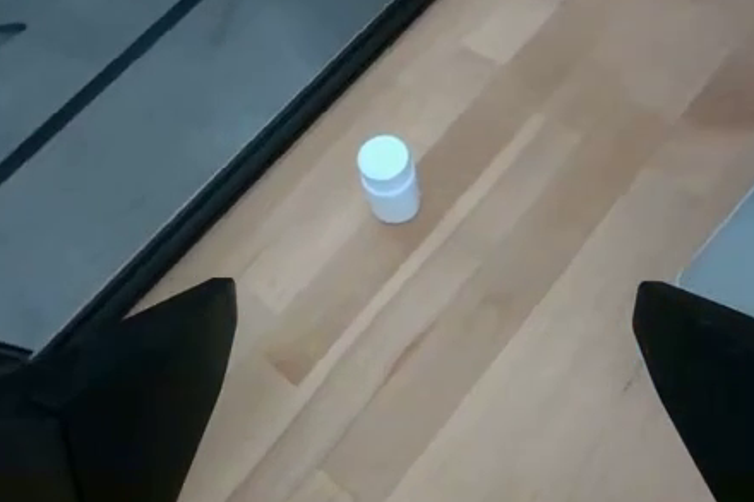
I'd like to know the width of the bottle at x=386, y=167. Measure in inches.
roughly 1.4 in
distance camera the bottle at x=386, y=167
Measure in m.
roughly 0.383 m
